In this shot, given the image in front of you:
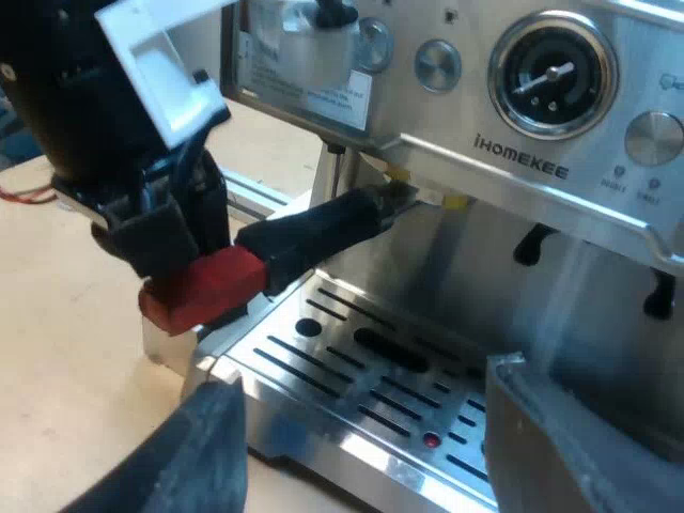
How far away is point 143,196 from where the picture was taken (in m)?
0.225

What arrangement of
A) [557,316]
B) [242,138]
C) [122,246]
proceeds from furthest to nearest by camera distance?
[242,138]
[557,316]
[122,246]

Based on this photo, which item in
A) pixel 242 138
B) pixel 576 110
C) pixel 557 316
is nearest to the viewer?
pixel 576 110

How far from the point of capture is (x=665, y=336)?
0.388m

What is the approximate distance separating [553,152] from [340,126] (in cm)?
9.6

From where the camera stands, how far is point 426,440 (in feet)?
1.271

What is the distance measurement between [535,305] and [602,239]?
16.6cm

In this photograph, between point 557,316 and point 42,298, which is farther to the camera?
point 42,298

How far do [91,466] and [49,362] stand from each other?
3.85 inches

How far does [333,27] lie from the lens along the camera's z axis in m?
0.272

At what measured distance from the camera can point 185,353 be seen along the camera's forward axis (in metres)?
0.455

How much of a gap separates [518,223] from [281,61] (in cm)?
18.3

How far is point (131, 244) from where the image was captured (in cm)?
22.1

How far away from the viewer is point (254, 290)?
271 millimetres

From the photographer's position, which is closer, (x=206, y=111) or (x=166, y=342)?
(x=206, y=111)

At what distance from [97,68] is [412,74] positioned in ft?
0.395

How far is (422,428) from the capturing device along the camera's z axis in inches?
15.50

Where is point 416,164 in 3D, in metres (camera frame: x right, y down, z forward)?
(0.028, -0.046, 0.287)

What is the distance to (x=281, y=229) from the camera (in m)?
0.283

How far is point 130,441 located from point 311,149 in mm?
447

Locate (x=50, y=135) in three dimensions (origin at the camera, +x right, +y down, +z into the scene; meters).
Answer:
(-0.106, -0.047, 0.231)

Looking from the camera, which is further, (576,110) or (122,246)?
(576,110)

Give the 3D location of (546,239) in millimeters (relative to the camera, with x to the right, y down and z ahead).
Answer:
(118, -17, 397)
